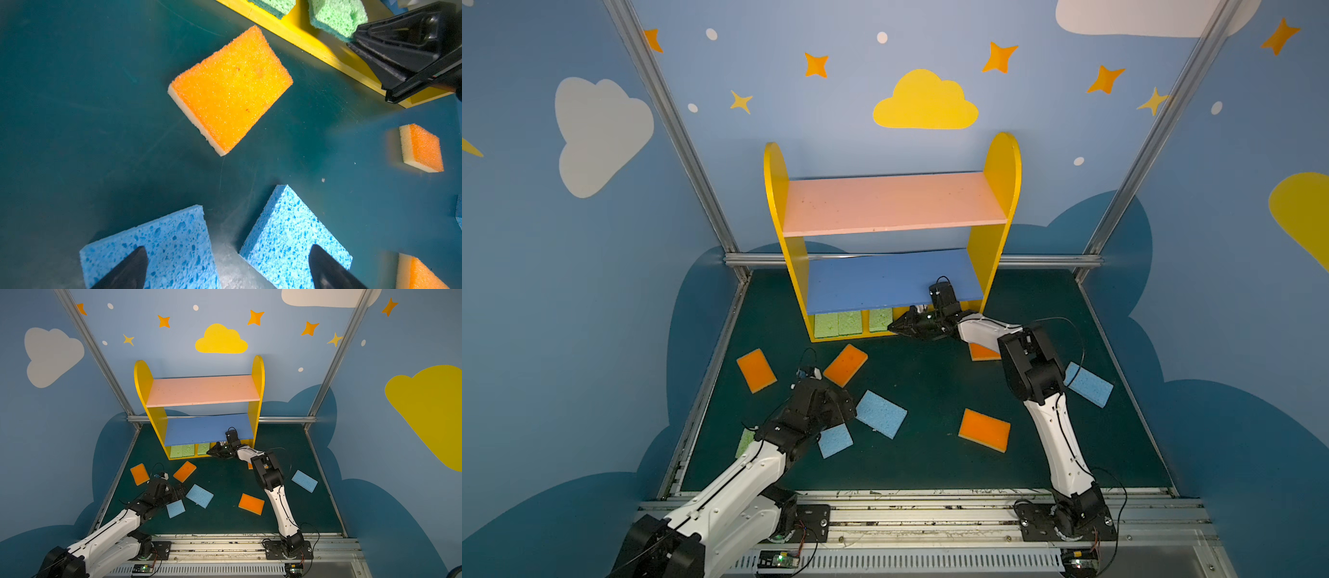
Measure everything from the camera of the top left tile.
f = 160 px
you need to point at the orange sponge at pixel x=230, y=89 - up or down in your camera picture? Up.
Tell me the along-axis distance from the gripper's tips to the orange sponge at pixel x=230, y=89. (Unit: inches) 3.5in.
